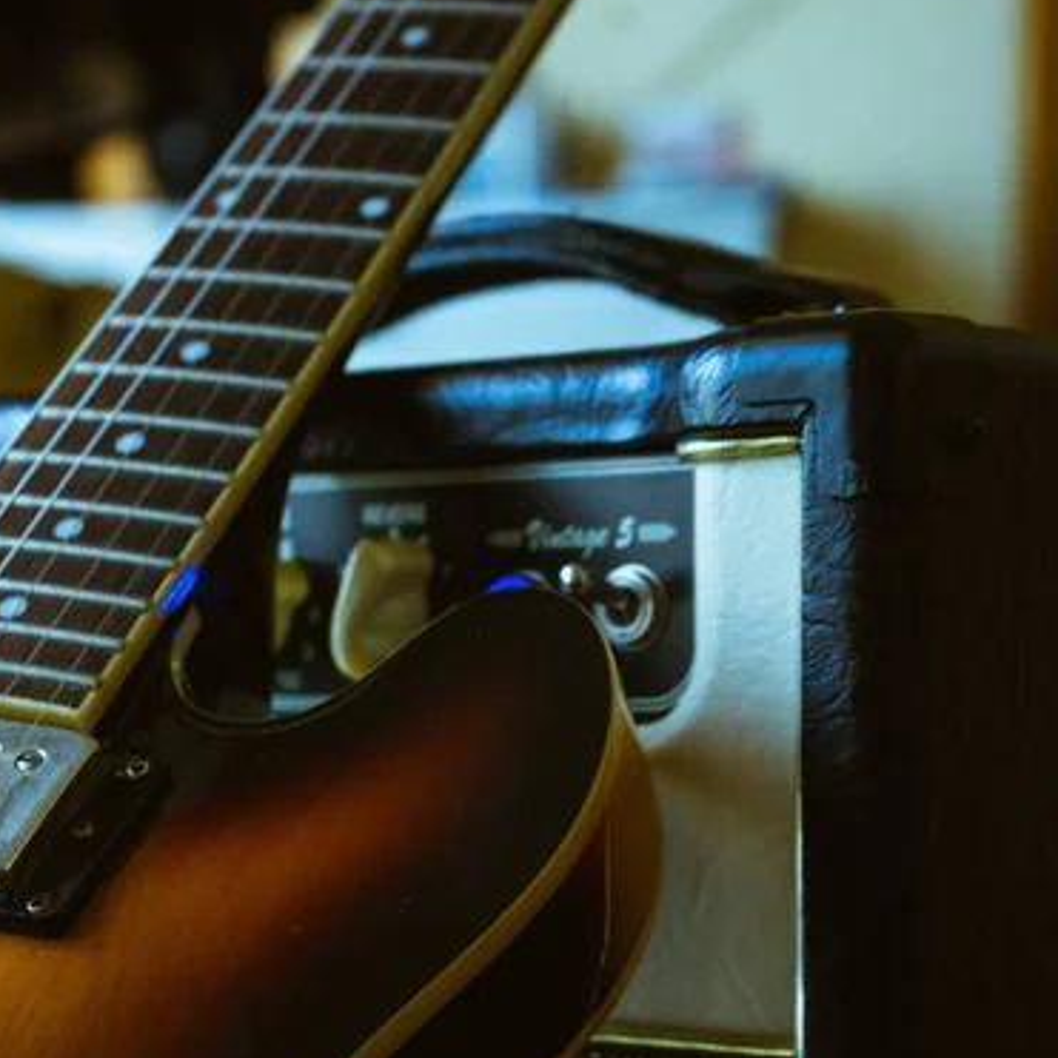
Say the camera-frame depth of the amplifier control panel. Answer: 713 mm.
